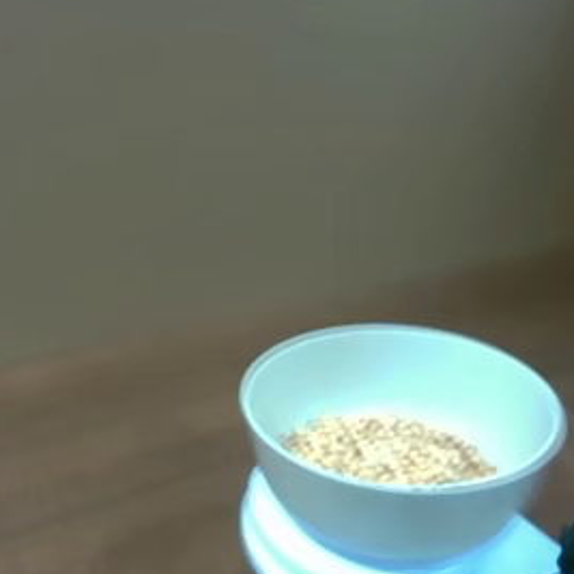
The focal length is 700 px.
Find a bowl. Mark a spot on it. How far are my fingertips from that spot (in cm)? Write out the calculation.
Where the fingertips would meet: pixel (251, 552), depth: about 9.5 cm
Bowl: pixel (420, 375), depth: about 44.5 cm
Forward = object depth - fingertip depth = 44.5 - 9.5 = 35.0 cm
Right of the fingertips: about 10.4 cm
Down from the fingertips: about 1.1 cm
Total distance = sqrt(forward^2 + right^2 + down^2) = sqrt(35.0^2 + 10.4^2 + 1.1^2) = 36.5 cm
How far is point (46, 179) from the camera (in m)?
0.587
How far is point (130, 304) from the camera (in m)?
0.663
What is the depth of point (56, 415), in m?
0.552
